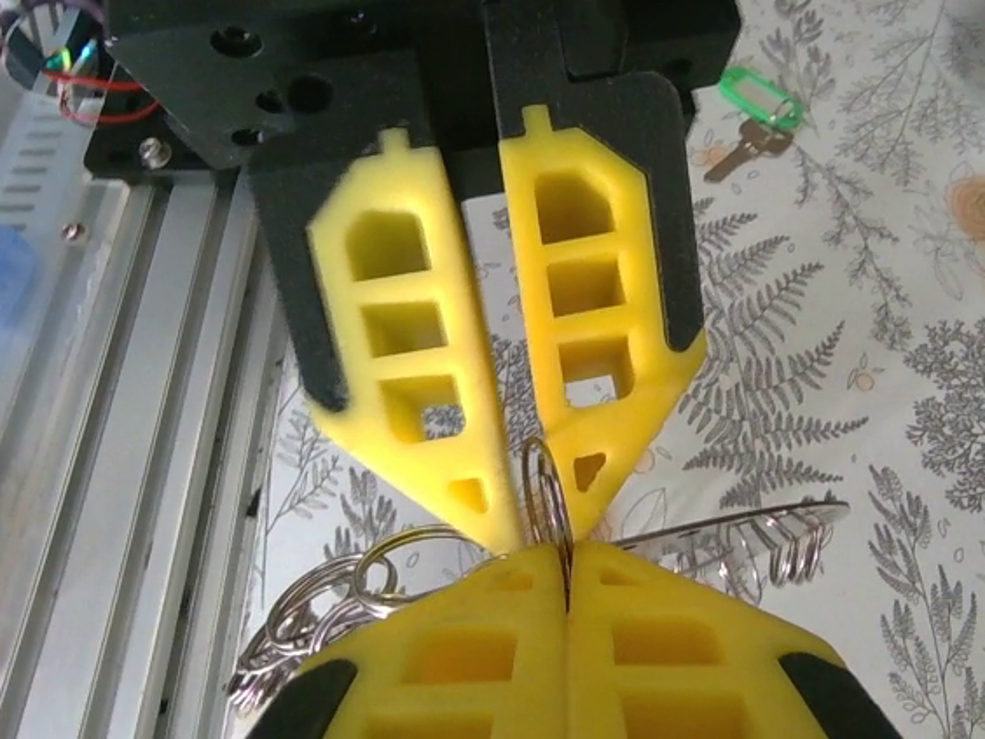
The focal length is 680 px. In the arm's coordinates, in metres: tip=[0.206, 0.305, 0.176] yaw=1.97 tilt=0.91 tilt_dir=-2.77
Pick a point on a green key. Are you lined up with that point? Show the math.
Green key: at (753, 107)
Spot straight below the gripper: (545, 633)
Offset right in the image ≈ 0.107 m
Offset up in the image ≈ 0.240 m
Image right, in the arm's axes = (cos(yaw), sin(yaw)) = (cos(1.97), sin(1.97)) = (-0.389, 0.921)
Image up, in the arm's axes = (-sin(yaw), cos(yaw)) = (-0.921, -0.389)
Move = offset right · image right + offset up · image up = 0.107 · (-0.389, 0.921) + 0.240 · (-0.921, -0.389) = (-0.263, 0.005) m
Goal = tip + move = (0.206, 0.305) + (-0.263, 0.005) = (-0.057, 0.310) m
Length of the move = √((-0.263)² + 0.005²) = 0.263 m
Lined up (within 0.02 m)? 0.263 ≥ 0.02, so no
